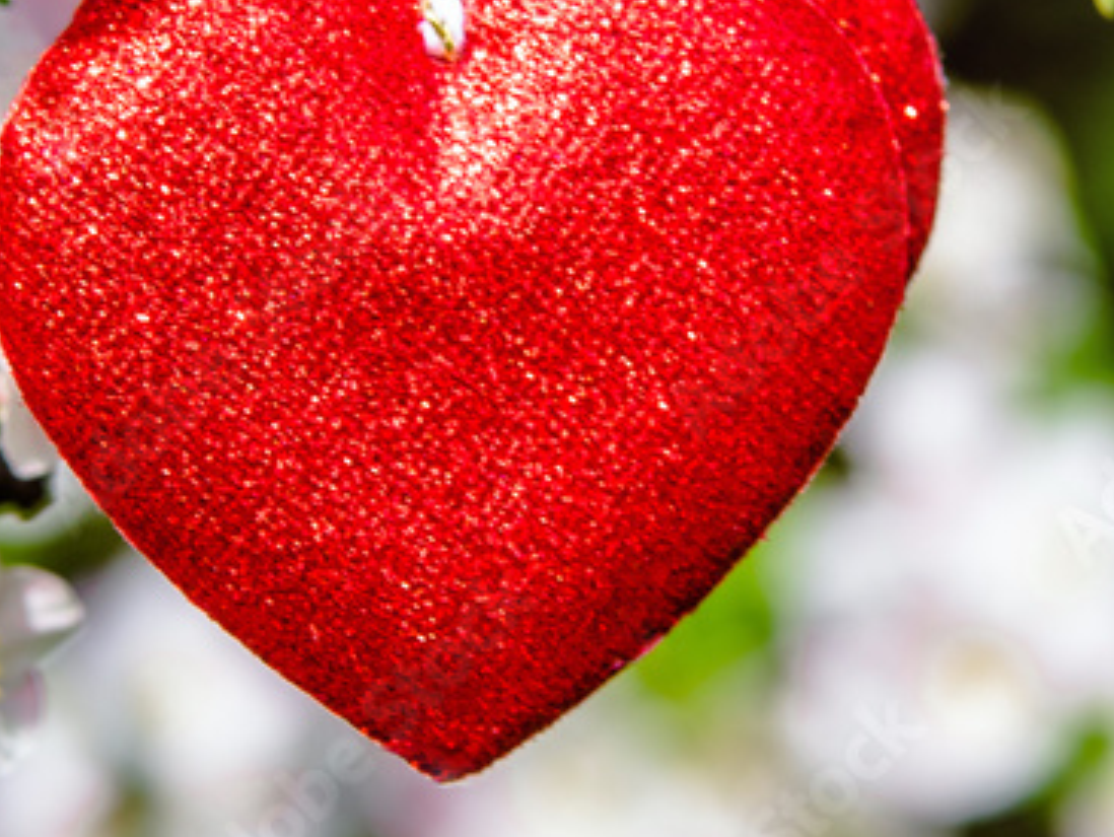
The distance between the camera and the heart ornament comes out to 0.428 meters.
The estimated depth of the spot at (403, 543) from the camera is 0.433 meters.
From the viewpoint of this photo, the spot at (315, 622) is 0.437 meters away.
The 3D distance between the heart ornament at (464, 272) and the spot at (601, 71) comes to 0.028 meters.
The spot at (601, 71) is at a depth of 0.429 meters.
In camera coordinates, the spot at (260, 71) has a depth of 0.421 meters.
